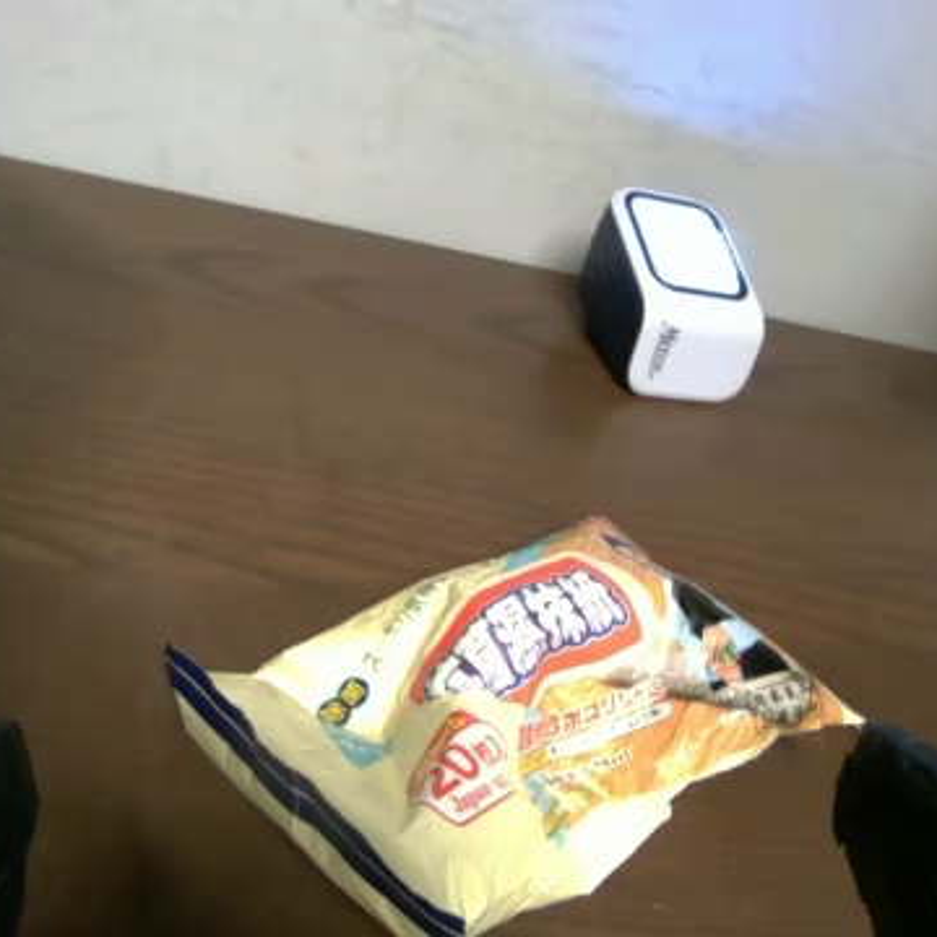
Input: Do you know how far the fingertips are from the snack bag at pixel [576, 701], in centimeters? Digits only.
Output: 17.1
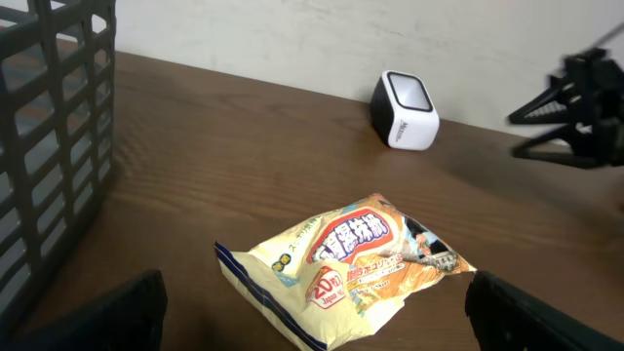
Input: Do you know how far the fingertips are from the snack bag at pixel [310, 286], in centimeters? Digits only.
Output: 14.7
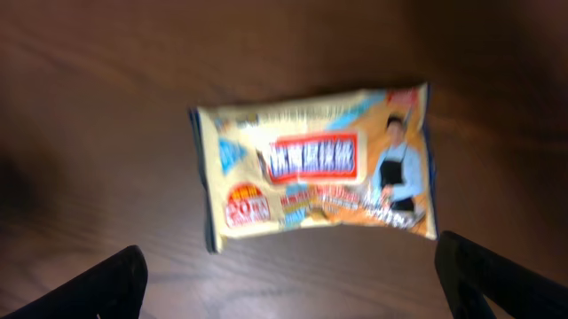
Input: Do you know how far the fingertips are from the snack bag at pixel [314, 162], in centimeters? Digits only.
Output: 16.1
